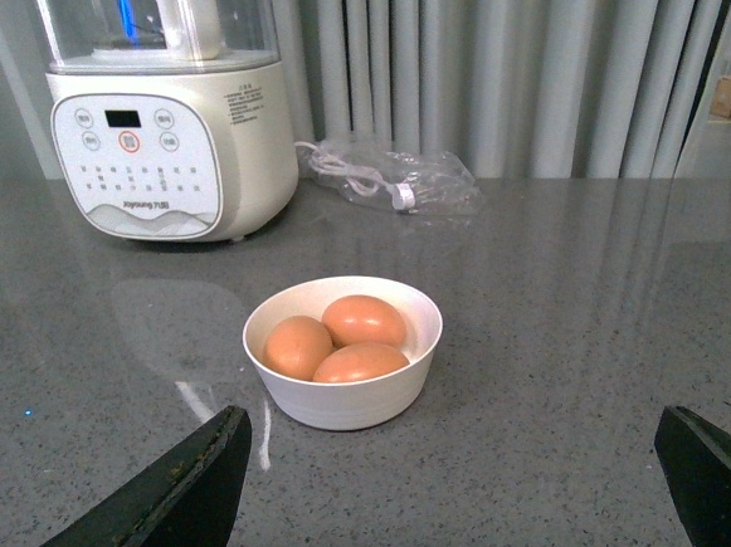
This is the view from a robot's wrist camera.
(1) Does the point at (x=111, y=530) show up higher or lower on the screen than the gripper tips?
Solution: Lower
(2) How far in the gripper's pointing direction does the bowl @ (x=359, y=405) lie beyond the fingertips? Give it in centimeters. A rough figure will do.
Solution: About 13cm
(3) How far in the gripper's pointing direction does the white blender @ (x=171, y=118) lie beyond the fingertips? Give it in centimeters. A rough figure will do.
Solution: About 37cm
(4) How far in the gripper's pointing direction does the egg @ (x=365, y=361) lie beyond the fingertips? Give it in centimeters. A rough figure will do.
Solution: About 15cm
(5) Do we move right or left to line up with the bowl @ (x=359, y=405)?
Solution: Left
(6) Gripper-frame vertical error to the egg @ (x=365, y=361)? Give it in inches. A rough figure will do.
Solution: Down: 4in
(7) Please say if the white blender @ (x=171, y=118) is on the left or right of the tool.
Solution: Left
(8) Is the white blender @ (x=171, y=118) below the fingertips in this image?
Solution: No
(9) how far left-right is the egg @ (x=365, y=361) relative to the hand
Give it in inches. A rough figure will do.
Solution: Left: 1in
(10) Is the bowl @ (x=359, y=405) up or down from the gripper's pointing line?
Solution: Down
